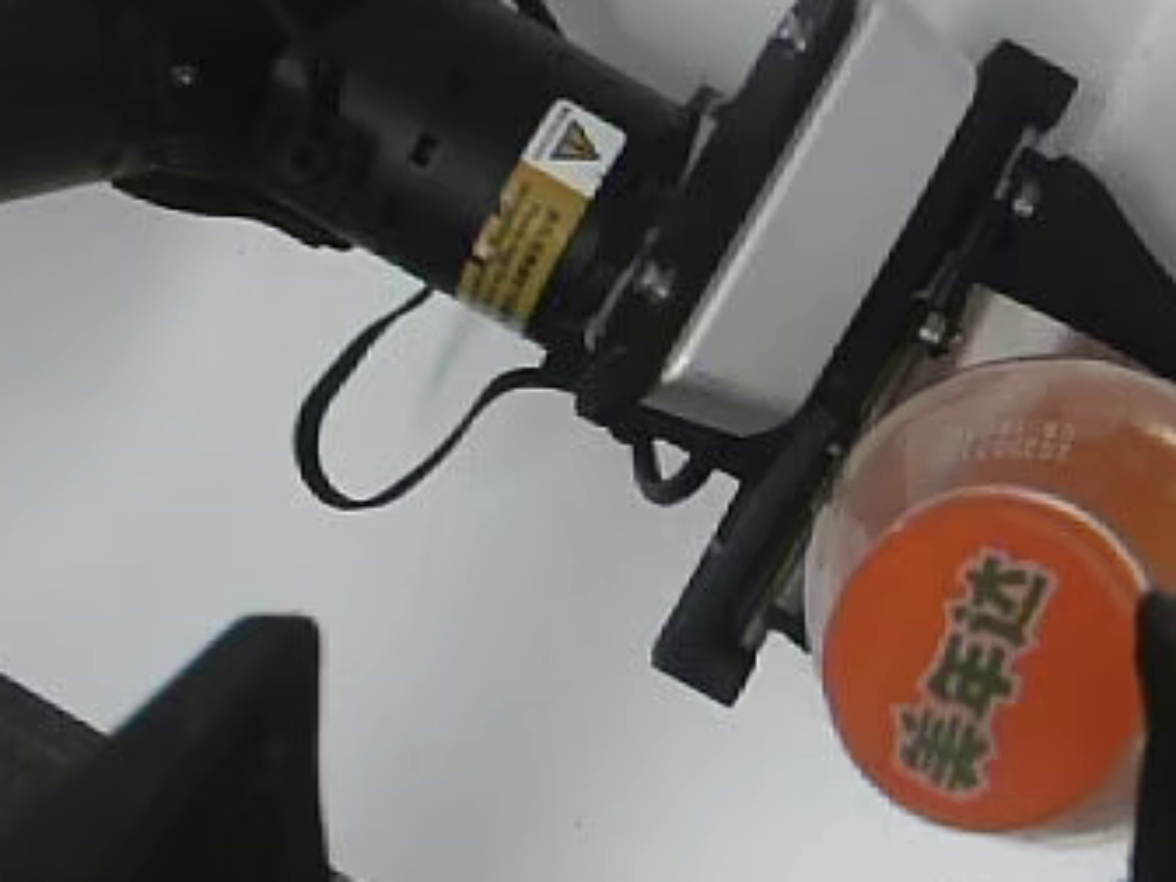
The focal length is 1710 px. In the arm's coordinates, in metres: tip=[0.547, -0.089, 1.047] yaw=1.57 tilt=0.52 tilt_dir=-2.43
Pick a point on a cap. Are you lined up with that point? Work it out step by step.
Cap: pixel (985, 694)
Going straight down, the gripper lands at: (853, 657)
Offset right in the picture ≈ 0.012 m
Offset up in the picture ≈ -0.003 m
Picture right, in the arm's axes = (cos(yaw), sin(yaw)) = (cos(1.57), sin(1.57)) = (0.001, 1.000)
Picture up, in the arm's axes = (-sin(yaw), cos(yaw)) = (-1.000, 0.001)
Move = offset right * picture right + offset up * picture up = 0.012 * (0.001, 1.000) + (-0.003) * (-1.000, 0.001) = (0.003, 0.012) m
Goal = tip + move = (0.547, -0.089) + (0.003, 0.012) = (0.550, -0.077) m
Distance to move = sqrt(0.003^2 + 0.012^2) = 0.012 m
Lined up (within 0.02 m)? 0.012 < 0.02, so yes
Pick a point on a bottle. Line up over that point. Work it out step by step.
Bottle: pixel (992, 540)
Going straight down, the gripper lands at: (853, 657)
Offset right in the picture ≈ 0.012 m
Offset up in the picture ≈ 0.010 m
Picture right, in the arm's axes = (cos(yaw), sin(yaw)) = (cos(1.57), sin(1.57)) = (0.001, 1.000)
Picture up, in the arm's axes = (-sin(yaw), cos(yaw)) = (-1.000, 0.001)
Move = offset right * picture right + offset up * picture up = 0.012 * (0.001, 1.000) + 0.010 * (-1.000, 0.001) = (-0.010, 0.012) m
Goal = tip + move = (0.547, -0.089) + (-0.010, 0.012) = (0.537, -0.077) m
Distance to move = sqrt((-0.010)^2 + 0.012^2) = 0.016 m
Lined up before moving (within 0.02 m)? 0.016 < 0.02, so yes
